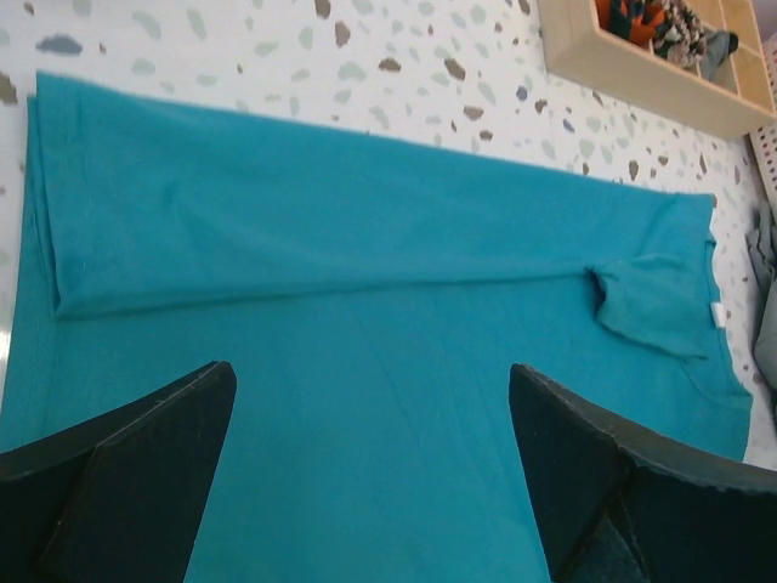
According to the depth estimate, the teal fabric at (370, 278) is 29.7 cm from the camera.
